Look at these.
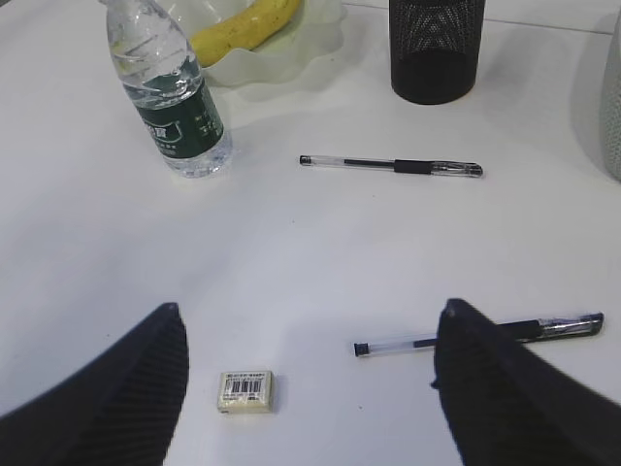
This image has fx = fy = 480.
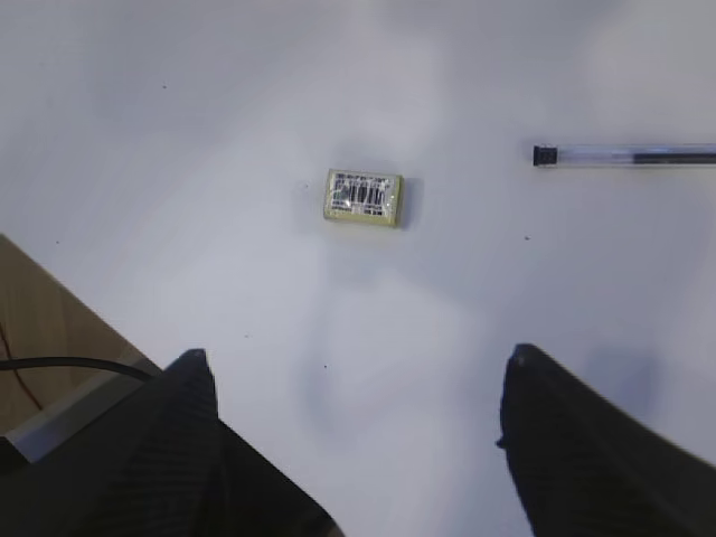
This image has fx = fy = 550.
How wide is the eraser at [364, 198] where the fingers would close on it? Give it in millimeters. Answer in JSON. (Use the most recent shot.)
{"result_mm": 22}
